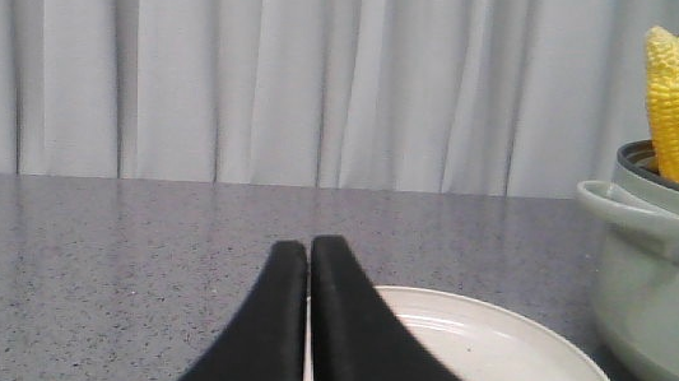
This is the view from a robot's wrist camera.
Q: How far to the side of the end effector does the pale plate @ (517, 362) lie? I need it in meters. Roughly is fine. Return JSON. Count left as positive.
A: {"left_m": -0.13}
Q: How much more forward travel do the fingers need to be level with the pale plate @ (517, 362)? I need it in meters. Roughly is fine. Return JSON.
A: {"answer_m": 0.20}
